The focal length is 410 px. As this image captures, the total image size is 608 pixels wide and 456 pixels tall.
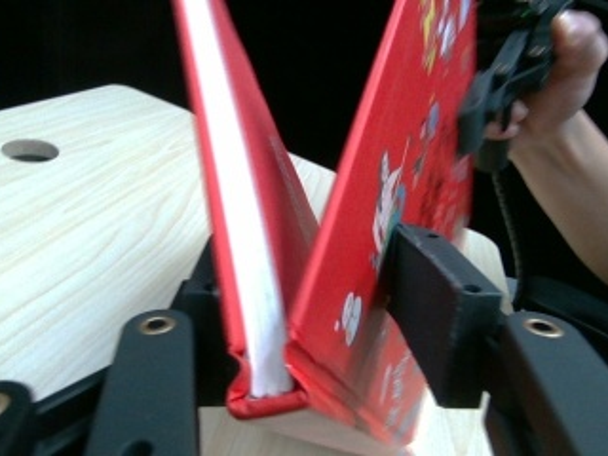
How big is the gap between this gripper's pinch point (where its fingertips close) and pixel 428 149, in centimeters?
6.2

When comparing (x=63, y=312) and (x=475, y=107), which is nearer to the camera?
(x=475, y=107)

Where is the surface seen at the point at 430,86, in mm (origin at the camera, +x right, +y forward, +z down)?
(42, 140, -48)

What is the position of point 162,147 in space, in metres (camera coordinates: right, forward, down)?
(-0.174, 0.496, -0.099)

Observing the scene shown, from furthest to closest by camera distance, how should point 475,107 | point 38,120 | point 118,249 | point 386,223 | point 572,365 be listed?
point 38,120 → point 118,249 → point 475,107 → point 386,223 → point 572,365

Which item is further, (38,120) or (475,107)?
(38,120)

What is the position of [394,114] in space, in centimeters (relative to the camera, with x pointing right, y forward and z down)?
(2.4, 11.0, -3.0)

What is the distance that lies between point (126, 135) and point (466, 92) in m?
0.419

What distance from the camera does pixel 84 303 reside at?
0.899 ft

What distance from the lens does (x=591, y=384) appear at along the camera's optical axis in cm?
5.5

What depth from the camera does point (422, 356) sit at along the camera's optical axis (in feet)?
0.275

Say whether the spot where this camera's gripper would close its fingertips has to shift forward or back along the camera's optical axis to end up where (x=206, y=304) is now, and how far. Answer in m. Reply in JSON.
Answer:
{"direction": "back", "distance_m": 0.039}

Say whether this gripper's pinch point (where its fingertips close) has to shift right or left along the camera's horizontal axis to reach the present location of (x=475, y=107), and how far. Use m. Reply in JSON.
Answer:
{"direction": "right", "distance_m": 0.070}

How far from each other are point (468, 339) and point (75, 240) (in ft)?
1.066

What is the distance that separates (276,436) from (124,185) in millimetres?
287

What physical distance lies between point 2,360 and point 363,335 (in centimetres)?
23.2

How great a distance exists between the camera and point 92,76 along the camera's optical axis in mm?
1591

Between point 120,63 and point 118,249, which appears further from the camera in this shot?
point 120,63

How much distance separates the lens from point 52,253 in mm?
300

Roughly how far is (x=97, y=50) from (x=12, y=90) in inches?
13.43

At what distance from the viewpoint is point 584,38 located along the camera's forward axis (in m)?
0.212

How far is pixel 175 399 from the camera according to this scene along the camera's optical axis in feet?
0.174

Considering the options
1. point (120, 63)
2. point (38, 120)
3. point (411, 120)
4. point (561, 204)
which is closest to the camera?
point (411, 120)

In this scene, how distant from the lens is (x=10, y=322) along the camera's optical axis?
9.62 inches

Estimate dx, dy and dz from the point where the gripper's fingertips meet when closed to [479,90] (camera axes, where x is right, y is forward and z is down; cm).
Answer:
(7.6, 8.0, -7.0)

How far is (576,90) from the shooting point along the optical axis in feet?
0.806

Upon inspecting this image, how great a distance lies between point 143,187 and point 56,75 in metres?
1.447
